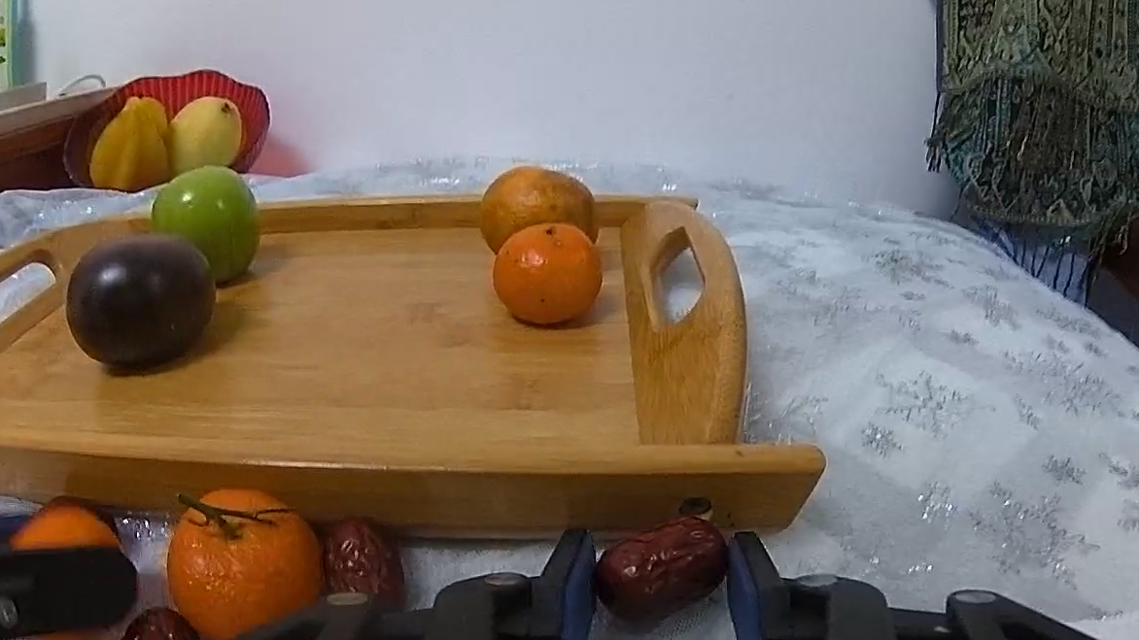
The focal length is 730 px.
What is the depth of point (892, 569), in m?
0.18
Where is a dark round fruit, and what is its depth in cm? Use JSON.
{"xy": [142, 302], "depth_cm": 21.3}
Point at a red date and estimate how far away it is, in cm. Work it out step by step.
Pixel: (664, 566)
Endpoints: (643, 531), (681, 609)
Size in pixels = √((681 - 643)² + (609 - 531)²) = 87 px
Real size ≈ 1.8 cm
Distance from the camera = focal length × real size / size in pixels = 730 × 1.8 / 87 = 15.1 cm
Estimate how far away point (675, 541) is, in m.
0.14
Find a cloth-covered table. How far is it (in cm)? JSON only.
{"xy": [1012, 433], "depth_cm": 25.0}
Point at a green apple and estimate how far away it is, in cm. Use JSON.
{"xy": [207, 219], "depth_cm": 28.3}
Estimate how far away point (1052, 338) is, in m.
0.35
